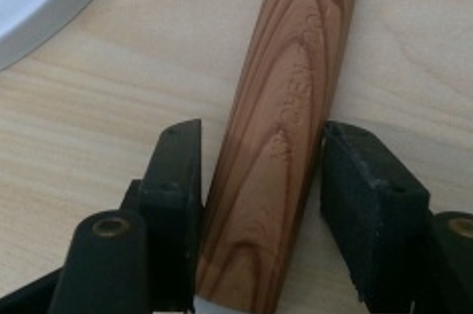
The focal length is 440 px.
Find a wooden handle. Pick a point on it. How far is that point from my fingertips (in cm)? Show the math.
Where the fingertips would meet: pixel (261, 153), depth ≈ 11.2 cm
Wooden handle: pixel (288, 83), depth ≈ 10.1 cm
Ahead = object depth - fingertip depth = 10.1 - 11.2 = -1.1 cm
Right of the fingertips ≈ 0.5 cm
Down from the fingertips ≈ -1.7 cm
Total distance = √(ahead² + right² + down²) = √((-1.1)² + 0.5² + (-1.7)²) = 2.1 cm
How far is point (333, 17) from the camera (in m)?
0.105
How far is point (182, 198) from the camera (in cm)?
6.9
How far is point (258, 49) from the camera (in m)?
0.106
